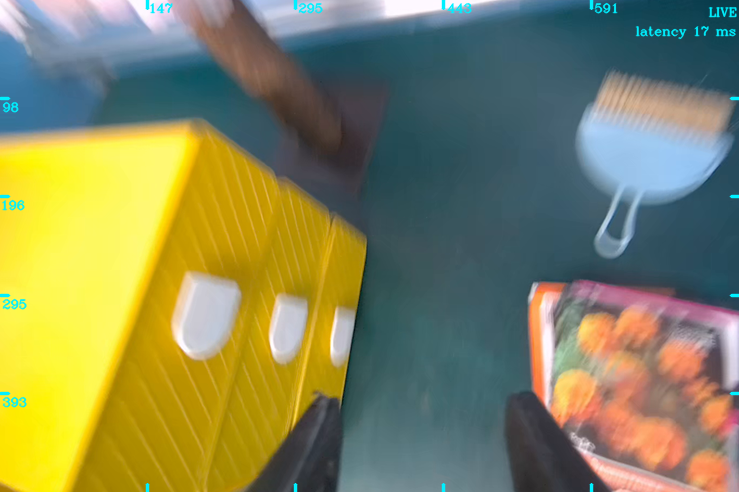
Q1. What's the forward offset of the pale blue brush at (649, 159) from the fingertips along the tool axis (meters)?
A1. Moving straight along its axis, the tool tip reaches the level of the pale blue brush at (649, 159) after 0.268 m.

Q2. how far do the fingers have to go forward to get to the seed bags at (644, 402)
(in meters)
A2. Depth-wise, along the approach, the seed bags at (644, 402) lies in front of the fingers by 0.120 m.

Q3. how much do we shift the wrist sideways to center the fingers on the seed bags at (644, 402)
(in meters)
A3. The left-right offset of the seed bags at (644, 402) with respect to the end effector is 0.160 m to the right.

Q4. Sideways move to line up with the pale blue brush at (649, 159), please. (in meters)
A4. With respect to the gripper tips, the lateral displacement of the pale blue brush at (649, 159) is 0.212 m to the right.

